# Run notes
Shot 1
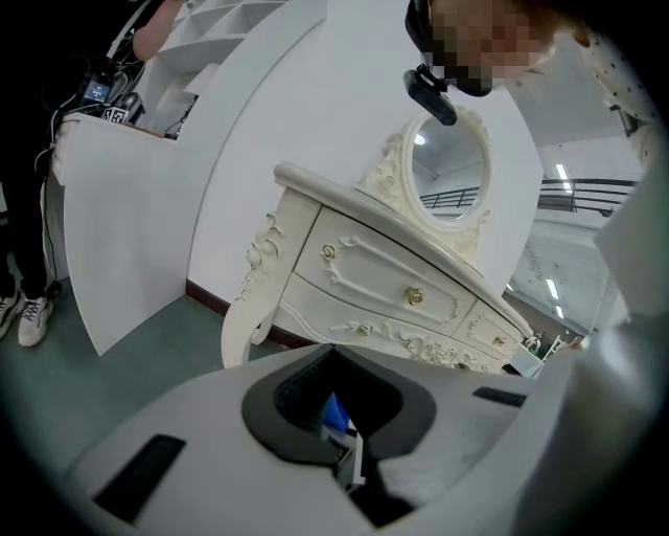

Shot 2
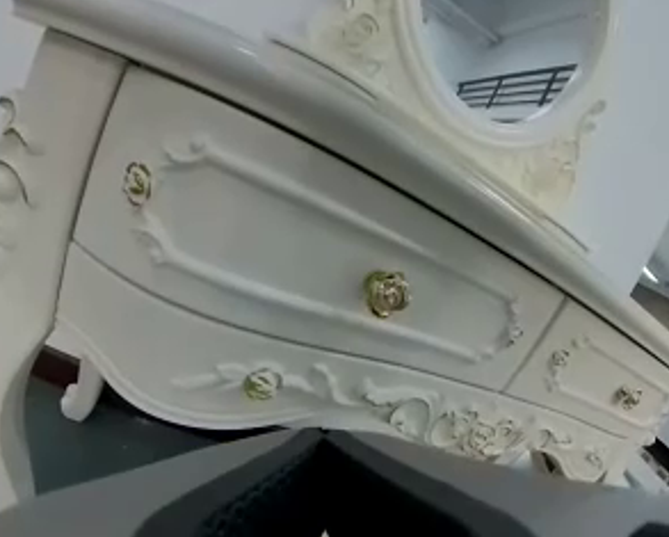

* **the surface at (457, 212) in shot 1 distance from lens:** 63.8 cm
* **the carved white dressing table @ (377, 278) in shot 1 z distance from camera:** 24.0 cm
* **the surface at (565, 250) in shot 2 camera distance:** 25.3 cm
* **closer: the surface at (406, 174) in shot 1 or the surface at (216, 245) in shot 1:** the surface at (406, 174) in shot 1
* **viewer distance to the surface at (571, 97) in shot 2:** 62.9 cm
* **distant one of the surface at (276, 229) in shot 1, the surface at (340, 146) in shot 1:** the surface at (340, 146) in shot 1
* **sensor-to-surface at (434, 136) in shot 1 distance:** 53.3 cm
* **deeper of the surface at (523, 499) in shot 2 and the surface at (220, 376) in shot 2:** the surface at (220, 376) in shot 2
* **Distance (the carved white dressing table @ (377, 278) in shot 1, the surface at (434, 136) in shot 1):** 79.9 cm
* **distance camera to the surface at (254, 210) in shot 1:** 62.8 cm
